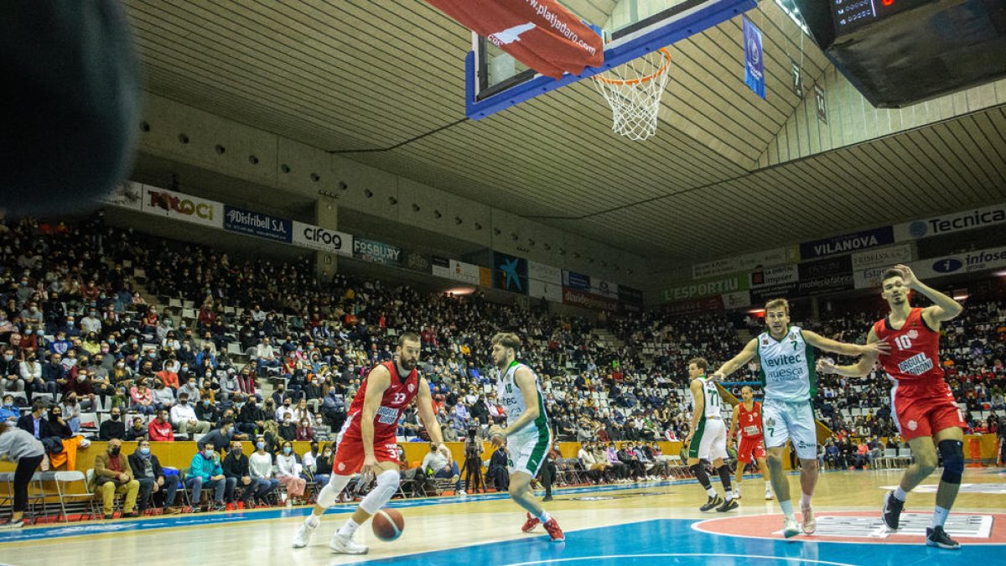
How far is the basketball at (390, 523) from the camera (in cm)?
680.5
